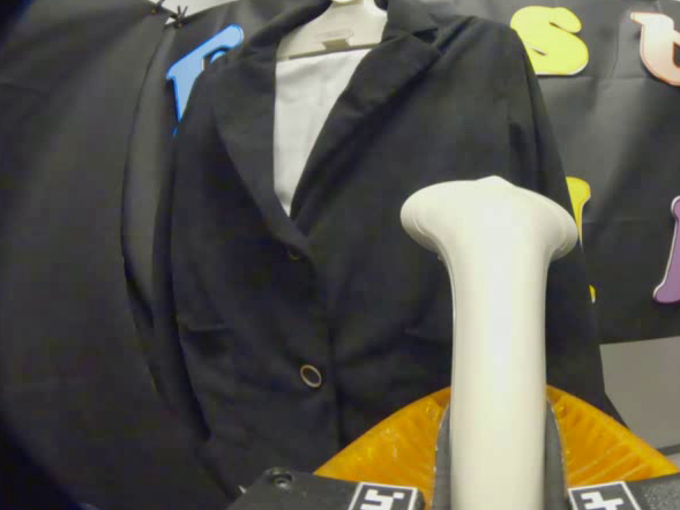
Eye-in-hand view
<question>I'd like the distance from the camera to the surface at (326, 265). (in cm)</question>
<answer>32.0 centimetres</answer>
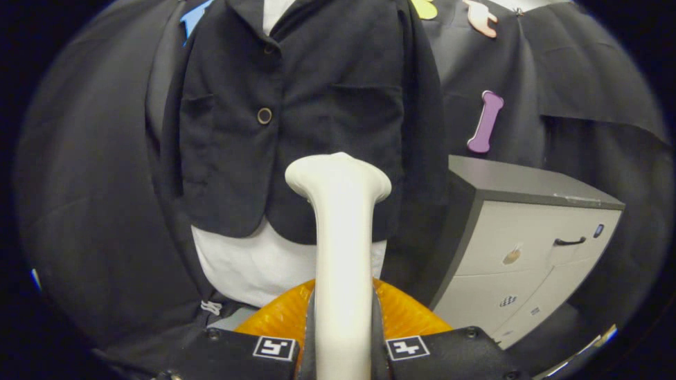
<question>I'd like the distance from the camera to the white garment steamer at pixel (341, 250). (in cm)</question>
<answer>12.1 centimetres</answer>
